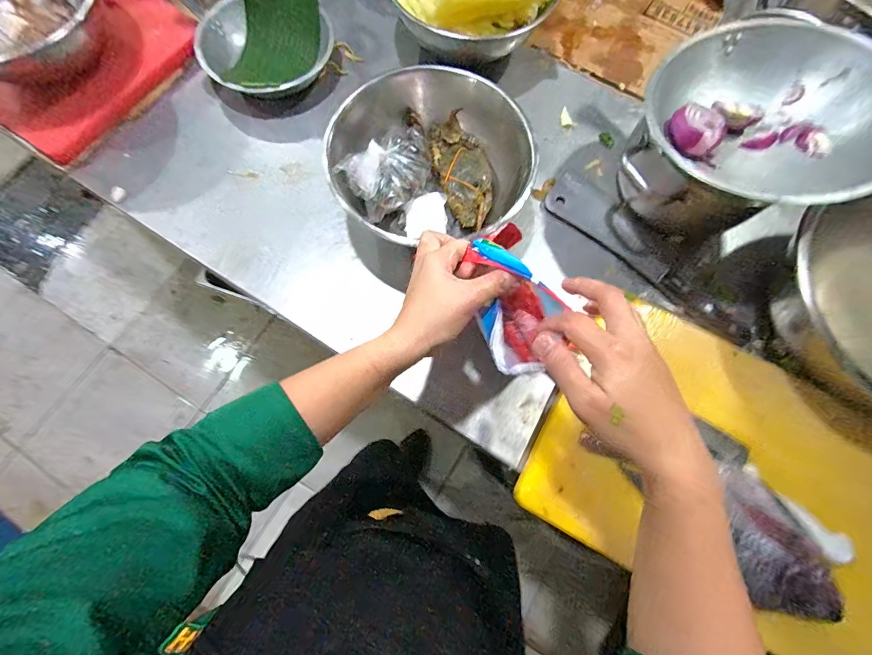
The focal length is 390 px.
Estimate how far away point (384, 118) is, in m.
0.463
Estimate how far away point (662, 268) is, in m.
0.519
